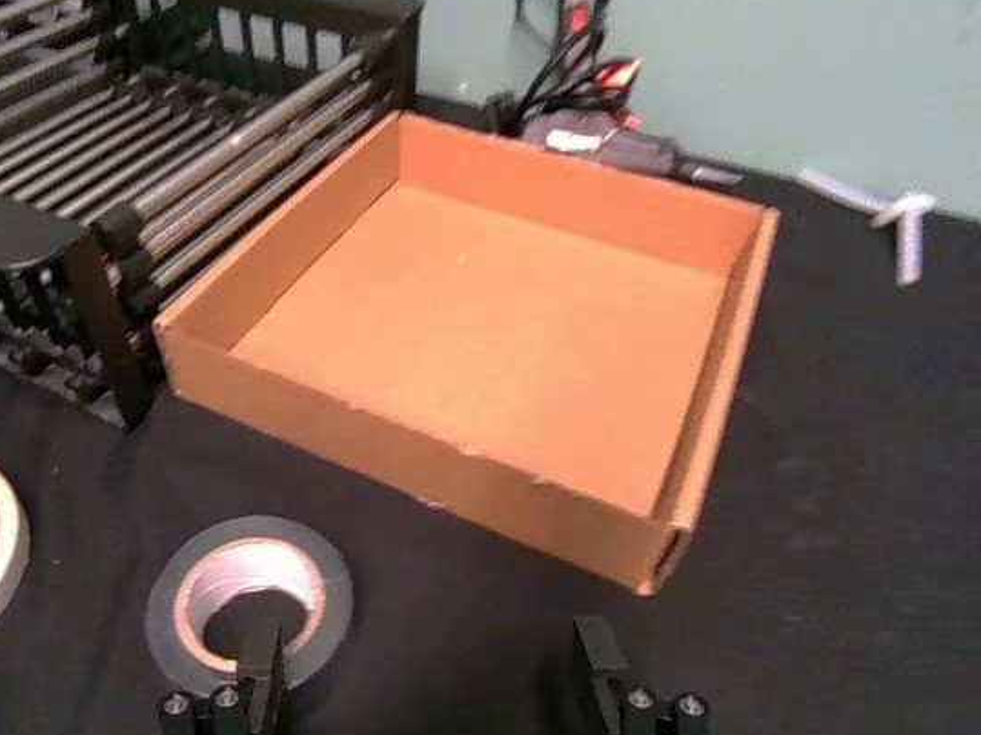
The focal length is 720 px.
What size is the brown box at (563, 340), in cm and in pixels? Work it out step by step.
Real size: about 20.1 cm
Endpoints: (272, 216), (727, 411)
Size in the image = sqrt((727 - 272)^2 + (411 - 216)^2) = 495 px
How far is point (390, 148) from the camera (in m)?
0.39
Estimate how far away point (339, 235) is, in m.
0.37
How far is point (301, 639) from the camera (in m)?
0.21
